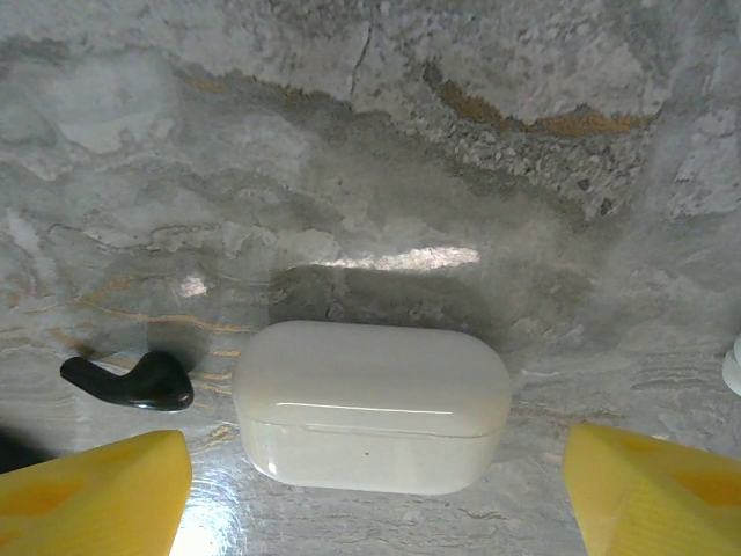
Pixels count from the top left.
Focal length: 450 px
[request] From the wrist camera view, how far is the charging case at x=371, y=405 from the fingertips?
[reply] 1.2 cm
